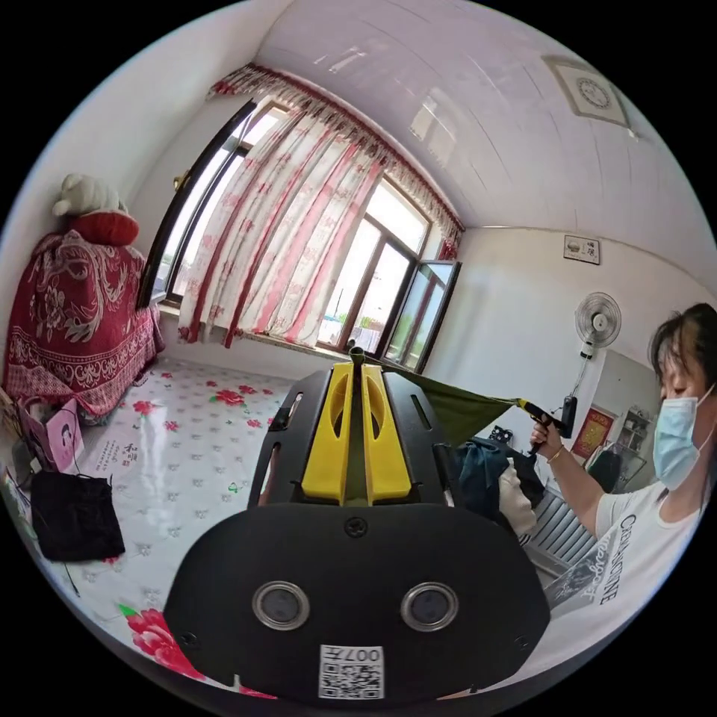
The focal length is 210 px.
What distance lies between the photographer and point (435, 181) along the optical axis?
1.779 metres

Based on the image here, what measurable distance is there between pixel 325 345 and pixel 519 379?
2016mm

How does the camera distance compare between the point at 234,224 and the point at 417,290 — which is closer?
the point at 234,224

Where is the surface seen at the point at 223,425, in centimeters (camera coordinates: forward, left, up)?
(91.9, 71.4, -30.9)

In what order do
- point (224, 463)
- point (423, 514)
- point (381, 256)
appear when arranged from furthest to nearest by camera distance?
point (381, 256)
point (224, 463)
point (423, 514)

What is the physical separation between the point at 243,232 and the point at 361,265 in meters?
1.266

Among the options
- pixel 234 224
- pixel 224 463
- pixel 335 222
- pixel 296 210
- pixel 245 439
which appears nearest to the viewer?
pixel 224 463

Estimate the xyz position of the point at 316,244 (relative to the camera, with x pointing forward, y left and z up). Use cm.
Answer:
(160.5, 39.3, 103.1)

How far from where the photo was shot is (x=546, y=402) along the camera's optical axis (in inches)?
59.04

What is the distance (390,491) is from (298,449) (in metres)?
0.036

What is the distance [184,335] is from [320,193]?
157.4 centimetres

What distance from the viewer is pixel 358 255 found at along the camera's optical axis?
2.055 m

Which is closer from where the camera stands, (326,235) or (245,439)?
(245,439)

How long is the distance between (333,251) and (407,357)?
1.509 meters

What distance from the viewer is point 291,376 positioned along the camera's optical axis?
1.857m

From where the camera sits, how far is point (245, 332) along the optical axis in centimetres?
148.3

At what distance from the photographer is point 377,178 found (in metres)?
1.602

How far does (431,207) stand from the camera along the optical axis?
2.023m

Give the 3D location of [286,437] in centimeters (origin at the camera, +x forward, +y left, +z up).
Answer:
(7.6, 2.9, -2.8)

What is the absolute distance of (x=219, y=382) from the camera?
129.4cm

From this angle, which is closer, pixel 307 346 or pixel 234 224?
pixel 234 224

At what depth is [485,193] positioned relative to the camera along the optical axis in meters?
1.624

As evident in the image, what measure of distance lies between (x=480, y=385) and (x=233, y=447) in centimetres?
218.4
